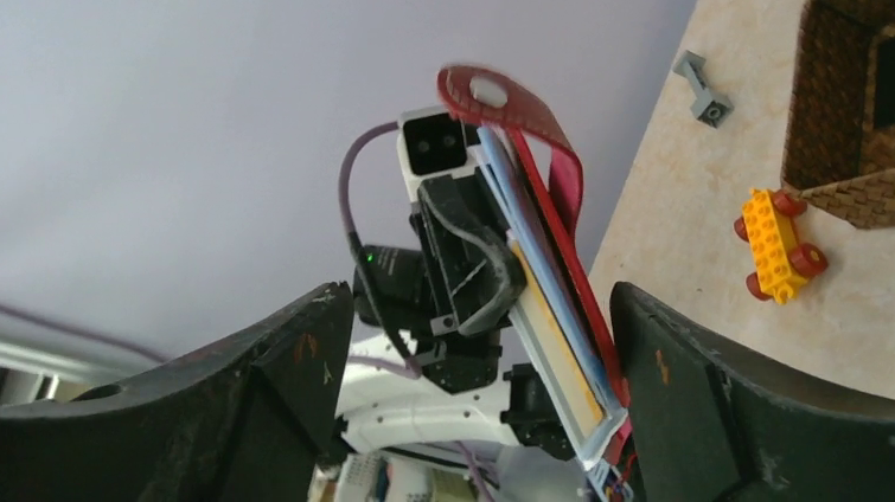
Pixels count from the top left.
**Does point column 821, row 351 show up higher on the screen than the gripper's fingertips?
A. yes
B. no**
B

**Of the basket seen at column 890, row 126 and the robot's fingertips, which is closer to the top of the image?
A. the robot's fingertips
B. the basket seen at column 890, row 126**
B

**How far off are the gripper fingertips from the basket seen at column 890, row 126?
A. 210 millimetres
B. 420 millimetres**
B

